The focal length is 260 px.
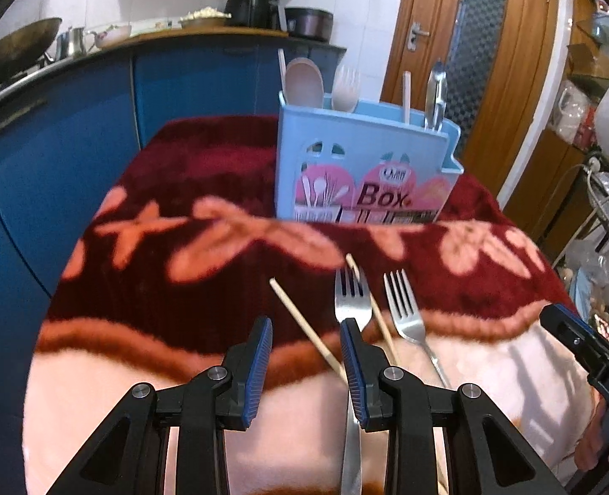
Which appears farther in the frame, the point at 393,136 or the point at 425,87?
the point at 425,87

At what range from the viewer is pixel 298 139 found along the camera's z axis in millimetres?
188

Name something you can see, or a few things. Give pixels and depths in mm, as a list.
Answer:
- pale plastic fork [346, 90]: 211 mm
- metal utensil [436, 93]: 215 mm
- light blue utensil box [363, 170]: 208 mm
- blanket-covered bench [187, 203]: 259 mm
- pale spoon [303, 81]: 156 mm
- white stick-like handle [406, 93]: 214 mm

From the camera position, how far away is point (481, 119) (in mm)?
1067

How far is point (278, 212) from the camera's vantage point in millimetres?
249

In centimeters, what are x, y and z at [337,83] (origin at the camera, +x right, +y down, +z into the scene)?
(3.0, -15.3, 20.8)

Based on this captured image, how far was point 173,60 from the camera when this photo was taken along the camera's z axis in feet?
1.48

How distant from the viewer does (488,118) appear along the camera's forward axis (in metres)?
1.04

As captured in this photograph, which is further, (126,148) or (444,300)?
(126,148)

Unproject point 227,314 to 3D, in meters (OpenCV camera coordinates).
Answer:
(-0.050, 0.043, 0.160)

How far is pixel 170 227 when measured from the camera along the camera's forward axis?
0.690 ft

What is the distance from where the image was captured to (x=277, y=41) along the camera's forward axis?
0.73 meters

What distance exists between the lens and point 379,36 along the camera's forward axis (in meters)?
1.05

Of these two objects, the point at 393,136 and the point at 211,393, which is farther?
the point at 393,136

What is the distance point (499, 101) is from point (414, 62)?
51.3 centimetres

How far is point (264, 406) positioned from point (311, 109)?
0.639ft

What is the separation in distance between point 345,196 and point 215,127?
308 mm

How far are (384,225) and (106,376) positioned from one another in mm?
268
